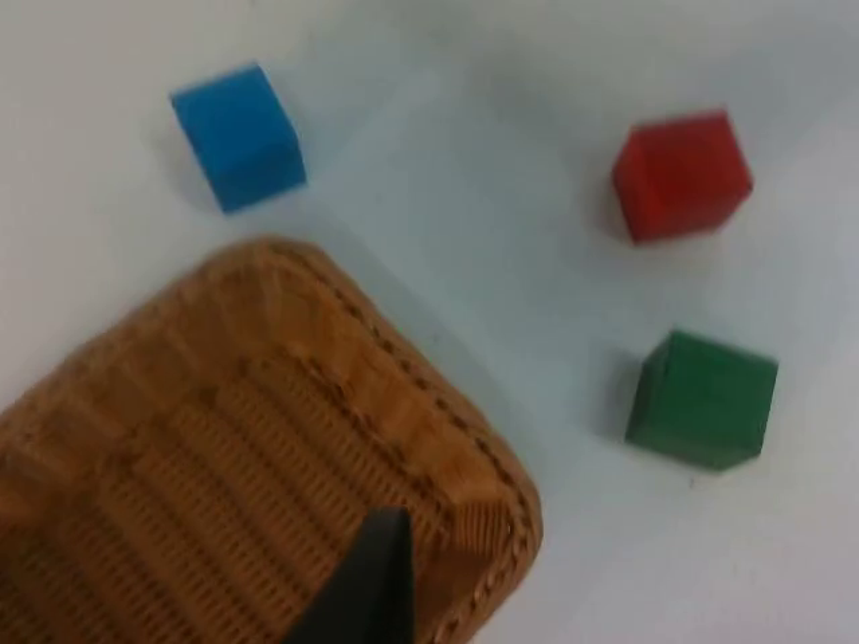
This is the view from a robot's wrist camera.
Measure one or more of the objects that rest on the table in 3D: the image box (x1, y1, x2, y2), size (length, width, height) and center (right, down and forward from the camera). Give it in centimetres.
- green cube: [625, 330, 777, 471], [5.3, 4.9, 4.8], [12.5, 4.1, 39.0] cm
- blue cube: [172, 64, 306, 213], [5.0, 4.8, 4.9], [-9.7, -9.1, 43.4] cm
- red cube: [613, 110, 753, 243], [5.2, 4.9, 4.8], [12.9, -7.1, 43.3] cm

